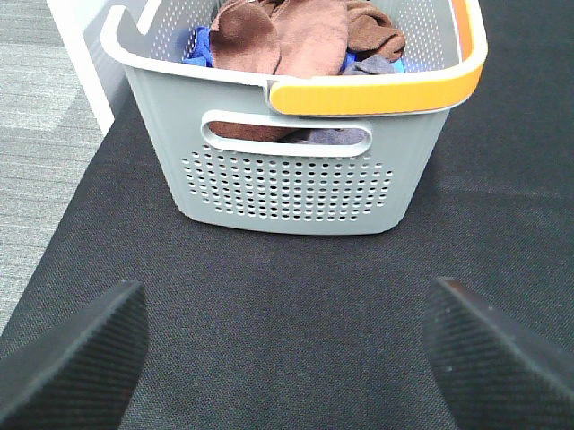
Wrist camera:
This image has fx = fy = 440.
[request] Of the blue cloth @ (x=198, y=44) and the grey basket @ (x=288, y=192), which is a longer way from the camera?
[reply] blue cloth
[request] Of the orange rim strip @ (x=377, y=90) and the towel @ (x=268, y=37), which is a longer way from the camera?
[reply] towel
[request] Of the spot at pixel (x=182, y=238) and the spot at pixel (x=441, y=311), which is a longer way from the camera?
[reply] spot at pixel (x=182, y=238)
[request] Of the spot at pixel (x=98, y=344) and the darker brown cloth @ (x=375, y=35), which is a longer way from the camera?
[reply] darker brown cloth @ (x=375, y=35)
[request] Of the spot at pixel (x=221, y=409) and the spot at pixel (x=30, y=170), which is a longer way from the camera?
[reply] spot at pixel (x=30, y=170)
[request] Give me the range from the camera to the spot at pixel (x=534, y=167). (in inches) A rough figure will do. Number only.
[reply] 19
